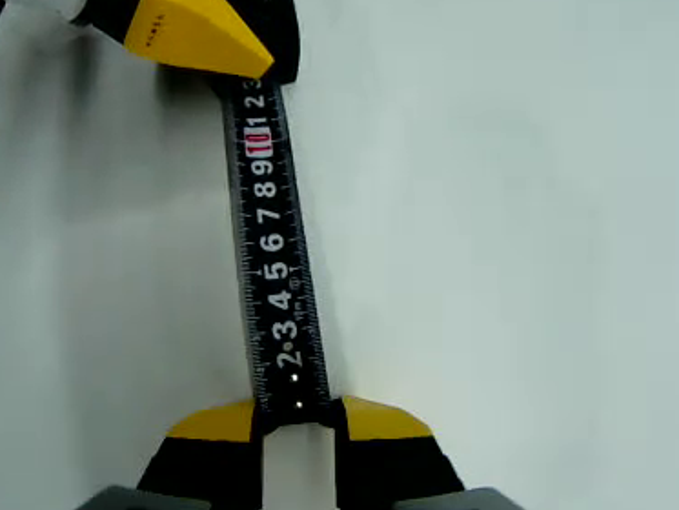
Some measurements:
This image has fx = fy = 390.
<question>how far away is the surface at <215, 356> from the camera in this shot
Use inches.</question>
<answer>5in</answer>
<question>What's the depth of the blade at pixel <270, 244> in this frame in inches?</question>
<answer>5in</answer>
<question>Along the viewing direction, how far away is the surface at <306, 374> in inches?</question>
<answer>5in</answer>
